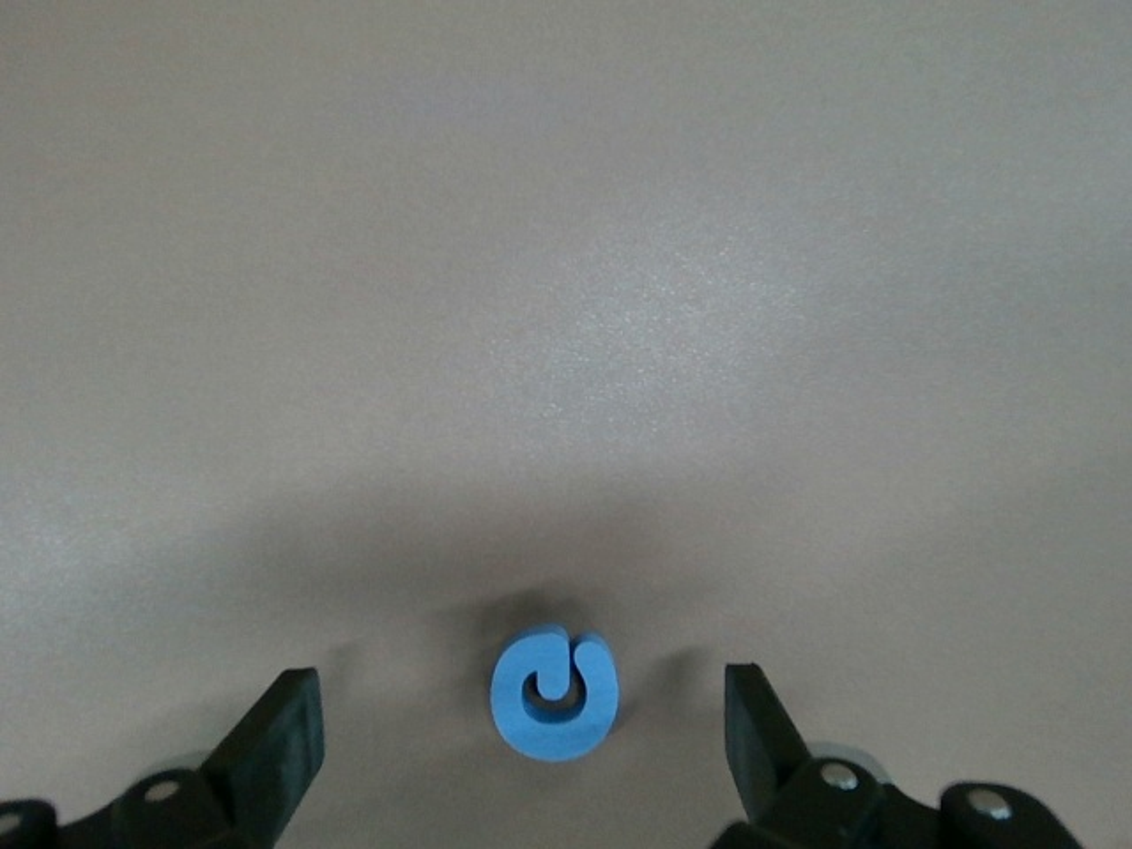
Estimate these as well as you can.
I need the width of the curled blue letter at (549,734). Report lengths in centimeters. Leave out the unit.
2.9
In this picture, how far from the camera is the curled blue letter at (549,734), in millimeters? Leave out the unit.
160
